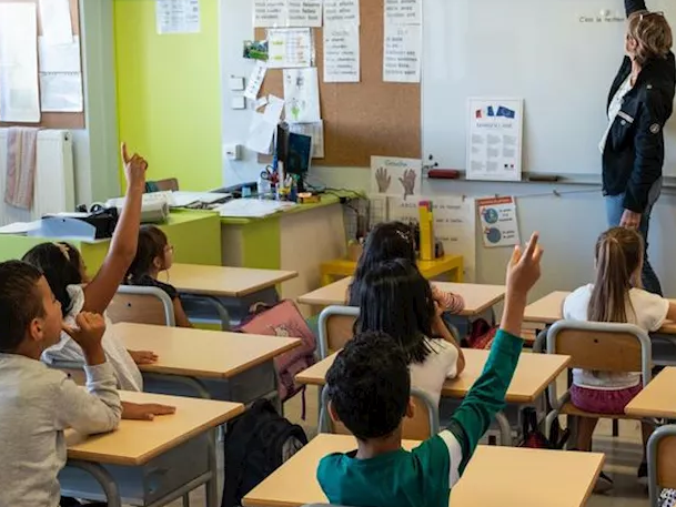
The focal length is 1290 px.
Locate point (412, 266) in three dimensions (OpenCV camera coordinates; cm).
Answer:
(21, 4, 364)

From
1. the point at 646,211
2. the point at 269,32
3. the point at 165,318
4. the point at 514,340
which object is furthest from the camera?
the point at 269,32

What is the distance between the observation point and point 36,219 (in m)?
8.68

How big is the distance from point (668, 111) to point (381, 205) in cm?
186

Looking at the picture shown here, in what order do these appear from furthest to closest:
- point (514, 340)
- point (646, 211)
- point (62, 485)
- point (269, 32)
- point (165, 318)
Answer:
1. point (269, 32)
2. point (646, 211)
3. point (165, 318)
4. point (62, 485)
5. point (514, 340)

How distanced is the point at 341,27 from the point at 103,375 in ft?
15.1

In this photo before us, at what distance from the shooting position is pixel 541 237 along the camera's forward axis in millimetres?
6922

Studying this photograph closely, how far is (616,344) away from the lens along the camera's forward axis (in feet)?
13.6

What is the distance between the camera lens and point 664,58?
20.6ft

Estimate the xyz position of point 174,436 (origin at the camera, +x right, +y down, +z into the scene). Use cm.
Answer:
(-39, 44, 308)

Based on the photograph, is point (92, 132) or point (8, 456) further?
point (92, 132)

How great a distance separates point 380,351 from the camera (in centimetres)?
246

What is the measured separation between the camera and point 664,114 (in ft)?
20.5

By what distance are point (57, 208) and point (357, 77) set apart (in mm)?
2388

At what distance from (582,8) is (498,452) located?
13.8 feet

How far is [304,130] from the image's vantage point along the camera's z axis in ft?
24.9

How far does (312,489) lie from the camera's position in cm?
274

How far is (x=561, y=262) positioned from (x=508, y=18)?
1357 millimetres

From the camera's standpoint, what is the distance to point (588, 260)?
6.95 meters

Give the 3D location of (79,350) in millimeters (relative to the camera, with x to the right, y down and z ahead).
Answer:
(-729, 273, 3680)

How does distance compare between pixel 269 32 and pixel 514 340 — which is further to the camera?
pixel 269 32

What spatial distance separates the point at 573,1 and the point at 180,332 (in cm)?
335

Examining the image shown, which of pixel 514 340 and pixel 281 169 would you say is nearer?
pixel 514 340
